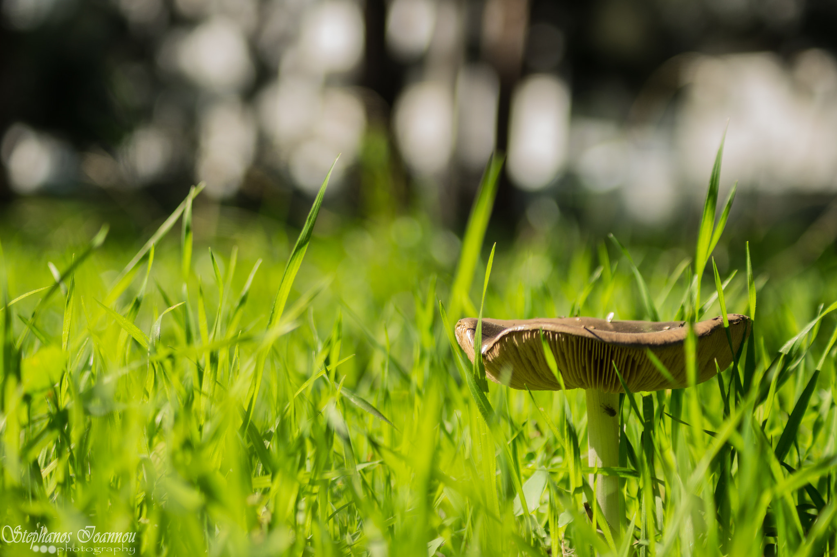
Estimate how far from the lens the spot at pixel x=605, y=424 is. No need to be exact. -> Roughly 189 millimeters
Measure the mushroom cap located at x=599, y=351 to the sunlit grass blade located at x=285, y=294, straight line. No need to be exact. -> Roughly 86 millimeters
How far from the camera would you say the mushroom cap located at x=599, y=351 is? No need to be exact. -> Roughly 169 millimeters
